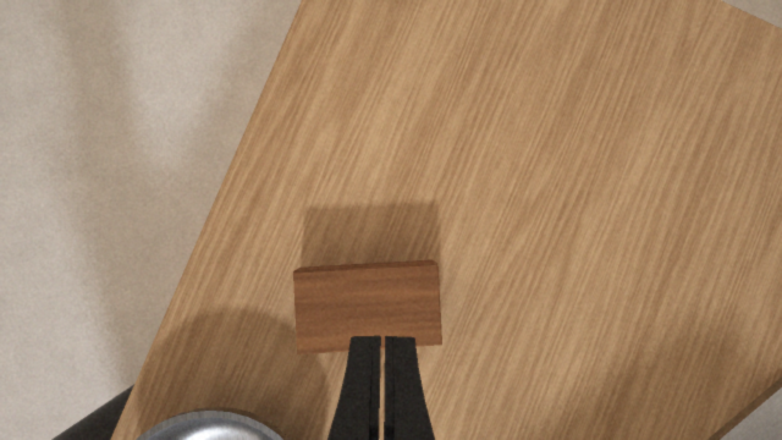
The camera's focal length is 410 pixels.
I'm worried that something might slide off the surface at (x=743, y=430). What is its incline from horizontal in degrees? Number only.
1
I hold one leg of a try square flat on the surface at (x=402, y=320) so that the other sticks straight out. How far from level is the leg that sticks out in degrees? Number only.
90
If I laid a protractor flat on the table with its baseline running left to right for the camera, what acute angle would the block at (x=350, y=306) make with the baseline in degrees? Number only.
3
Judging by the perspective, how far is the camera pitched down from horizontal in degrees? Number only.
87
